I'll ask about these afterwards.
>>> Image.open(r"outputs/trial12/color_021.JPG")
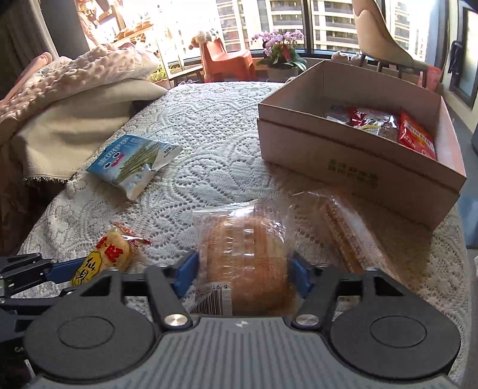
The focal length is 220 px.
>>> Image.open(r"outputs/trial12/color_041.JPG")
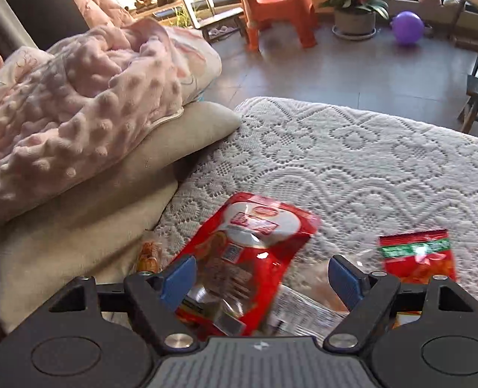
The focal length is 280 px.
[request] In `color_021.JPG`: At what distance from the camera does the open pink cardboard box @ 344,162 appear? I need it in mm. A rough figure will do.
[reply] Approximately 177 mm
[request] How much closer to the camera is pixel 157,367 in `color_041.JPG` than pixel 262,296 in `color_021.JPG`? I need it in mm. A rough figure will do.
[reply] 60 mm
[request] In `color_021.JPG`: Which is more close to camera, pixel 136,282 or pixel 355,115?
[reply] Pixel 136,282
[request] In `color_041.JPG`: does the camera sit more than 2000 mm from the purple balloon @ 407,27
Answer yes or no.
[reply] No
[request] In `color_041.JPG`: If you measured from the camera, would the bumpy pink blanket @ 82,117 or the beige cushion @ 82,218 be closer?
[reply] The bumpy pink blanket
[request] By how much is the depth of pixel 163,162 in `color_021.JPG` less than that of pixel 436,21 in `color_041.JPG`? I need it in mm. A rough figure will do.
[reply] 909 mm
